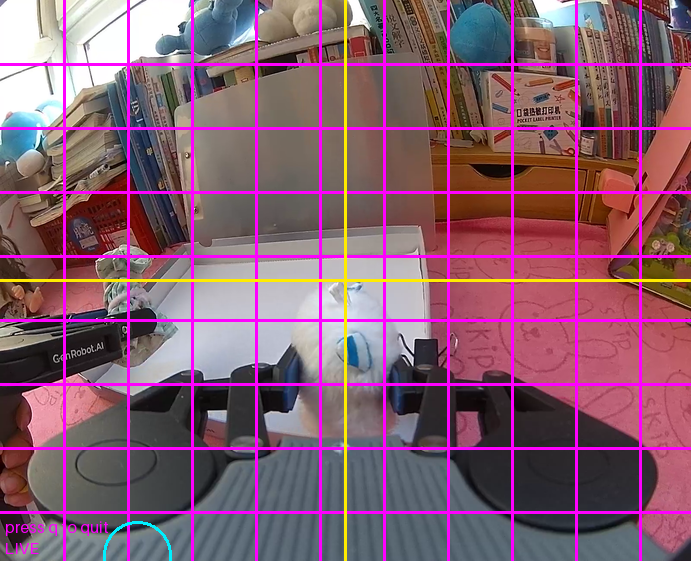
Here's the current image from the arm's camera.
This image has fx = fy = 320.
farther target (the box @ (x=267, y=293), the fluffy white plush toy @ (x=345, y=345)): The box.
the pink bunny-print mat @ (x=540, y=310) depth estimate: 24 centimetres.
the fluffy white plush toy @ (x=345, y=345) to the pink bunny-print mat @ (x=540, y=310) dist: 22 centimetres.
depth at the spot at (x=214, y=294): 34 centimetres.
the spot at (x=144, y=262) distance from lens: 22 centimetres.
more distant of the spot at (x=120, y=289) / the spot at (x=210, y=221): The spot at (x=210, y=221).
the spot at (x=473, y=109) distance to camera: 35 centimetres.
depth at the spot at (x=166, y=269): 36 centimetres.
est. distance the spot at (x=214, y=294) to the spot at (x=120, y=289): 14 centimetres.
